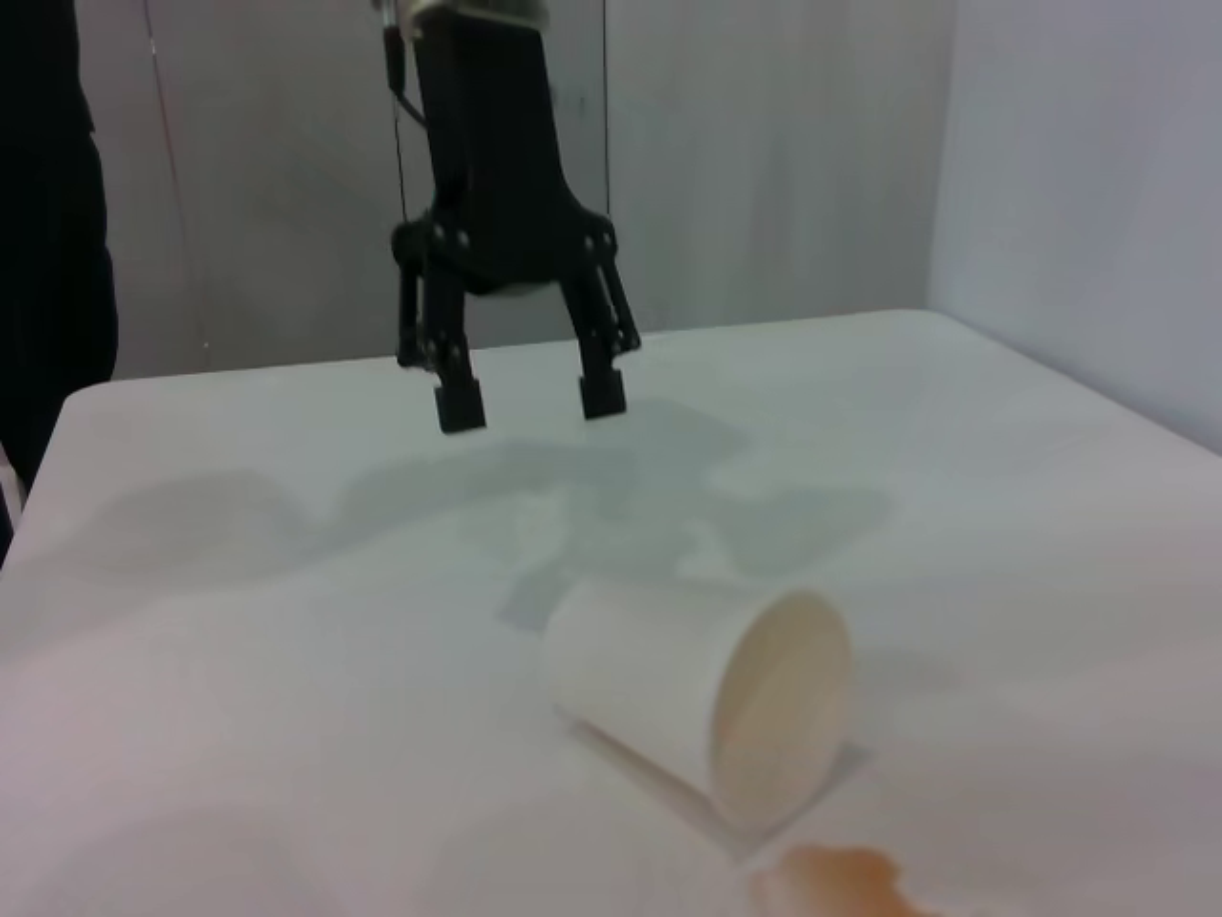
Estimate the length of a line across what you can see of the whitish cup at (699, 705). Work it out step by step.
True size ≈ 9.7 cm
Endpoints: (552, 695), (843, 716)
Size in the image = √((843 − 552)² + (716 − 695)²) = 292 px
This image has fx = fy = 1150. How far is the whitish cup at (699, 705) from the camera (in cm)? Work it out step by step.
Depth = focal length × true size / size in the image = 1150 × 9.7 / 292 = 38.2 cm
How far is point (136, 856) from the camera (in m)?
0.345
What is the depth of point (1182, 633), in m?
0.467
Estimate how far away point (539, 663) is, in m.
0.440
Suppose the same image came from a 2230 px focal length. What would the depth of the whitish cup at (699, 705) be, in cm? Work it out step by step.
Depth = focal length × true size / size in the image = 2230 × 9.7 / 292 = 74.1 cm
